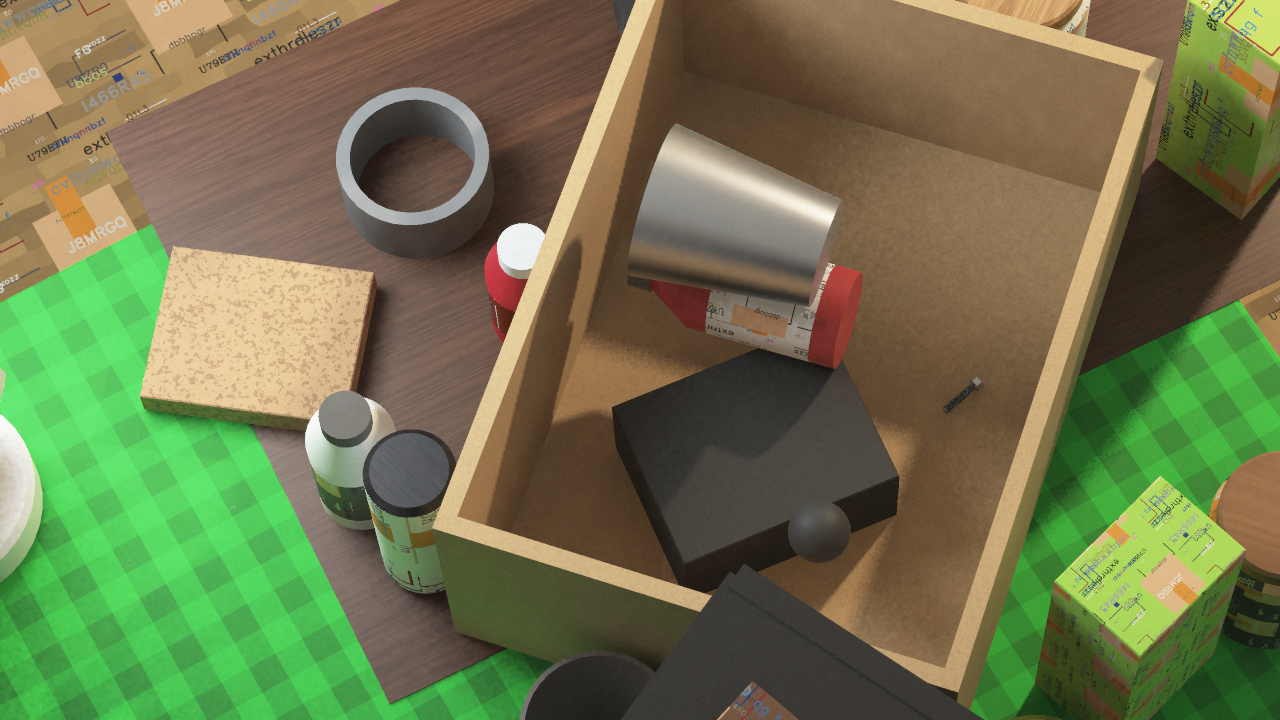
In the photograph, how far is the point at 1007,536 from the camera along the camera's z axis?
2150 mm

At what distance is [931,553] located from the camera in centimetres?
232.5

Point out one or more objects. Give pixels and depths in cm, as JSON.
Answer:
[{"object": "bottle", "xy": [345, 454], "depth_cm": 226.1}, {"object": "box", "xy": [1138, 609], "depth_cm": 213.0}]

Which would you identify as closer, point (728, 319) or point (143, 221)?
point (728, 319)

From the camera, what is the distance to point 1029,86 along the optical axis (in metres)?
2.322

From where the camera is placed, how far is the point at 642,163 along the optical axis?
2.406m

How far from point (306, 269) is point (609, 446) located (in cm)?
21.4

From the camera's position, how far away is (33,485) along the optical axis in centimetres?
233.0

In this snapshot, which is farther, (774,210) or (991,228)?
(991,228)

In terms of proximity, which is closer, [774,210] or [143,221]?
[774,210]

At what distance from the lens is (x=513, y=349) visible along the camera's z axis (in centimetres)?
220.3

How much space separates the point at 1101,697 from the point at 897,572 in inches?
6.36

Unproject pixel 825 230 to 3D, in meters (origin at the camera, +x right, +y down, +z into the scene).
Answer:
(0.103, -0.072, 2.202)

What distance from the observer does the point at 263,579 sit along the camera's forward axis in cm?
233.6

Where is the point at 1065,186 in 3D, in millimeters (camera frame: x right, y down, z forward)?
(260, -106, 2417)

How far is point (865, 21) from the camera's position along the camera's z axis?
7.602ft

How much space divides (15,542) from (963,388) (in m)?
0.568

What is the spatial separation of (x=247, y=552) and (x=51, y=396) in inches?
6.27
